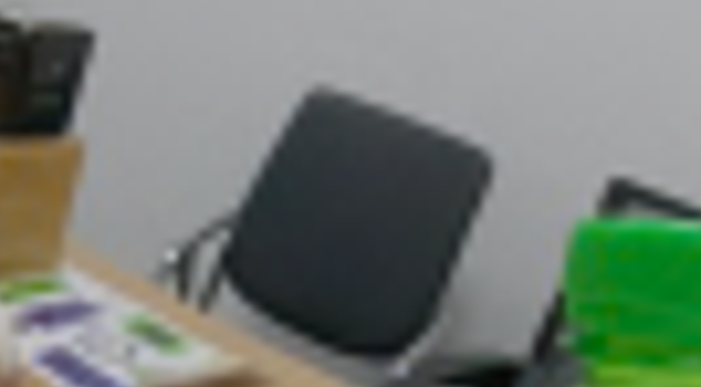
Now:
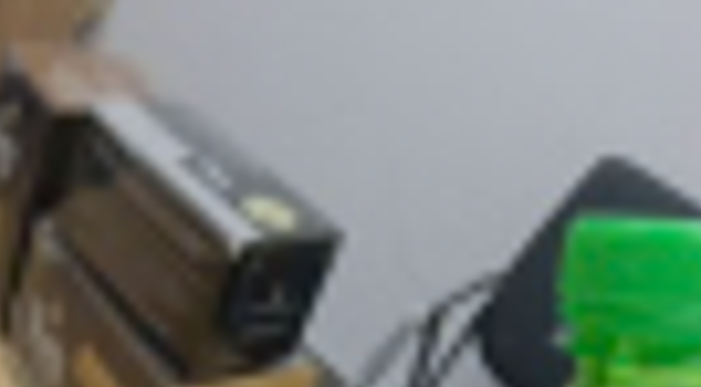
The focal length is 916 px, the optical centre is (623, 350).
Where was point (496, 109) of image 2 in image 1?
[216, 78]
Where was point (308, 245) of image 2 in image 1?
[74, 36]
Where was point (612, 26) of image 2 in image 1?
out of view
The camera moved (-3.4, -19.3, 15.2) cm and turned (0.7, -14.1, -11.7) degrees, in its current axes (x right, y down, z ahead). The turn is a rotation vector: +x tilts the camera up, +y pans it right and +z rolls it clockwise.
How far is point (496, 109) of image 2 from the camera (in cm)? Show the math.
Match in image 1: (216, 78)
Lens distortion: too large to triangulate
Estimated depth ≈ 164.3 cm
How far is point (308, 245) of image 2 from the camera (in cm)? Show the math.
Match in image 1: (74, 36)
Lens distortion: too large to triangulate
Estimated depth ≈ 37.1 cm
